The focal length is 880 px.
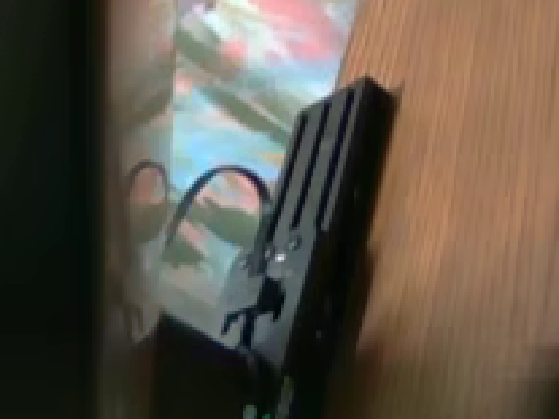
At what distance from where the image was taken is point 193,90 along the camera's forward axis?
1186 millimetres

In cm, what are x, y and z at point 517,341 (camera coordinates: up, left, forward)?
(-4.8, -8.7, 33.7)

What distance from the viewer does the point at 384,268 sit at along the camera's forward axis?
422 millimetres

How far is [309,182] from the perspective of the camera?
1.571ft

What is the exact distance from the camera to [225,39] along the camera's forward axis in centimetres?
107.9

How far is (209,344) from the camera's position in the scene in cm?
38.8

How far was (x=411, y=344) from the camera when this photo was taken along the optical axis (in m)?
0.380

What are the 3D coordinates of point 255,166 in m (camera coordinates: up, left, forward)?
(0.065, 0.037, 1.291)

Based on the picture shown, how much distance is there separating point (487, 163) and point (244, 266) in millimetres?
140

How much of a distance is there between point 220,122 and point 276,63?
0.170m

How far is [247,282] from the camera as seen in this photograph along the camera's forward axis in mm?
452

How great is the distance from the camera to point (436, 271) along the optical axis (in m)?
0.394

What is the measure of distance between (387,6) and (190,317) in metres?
0.244

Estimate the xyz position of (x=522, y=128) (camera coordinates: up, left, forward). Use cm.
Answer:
(3.7, -10.7, 39.4)

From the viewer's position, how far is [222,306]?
0.454 meters

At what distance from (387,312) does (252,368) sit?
0.066 m
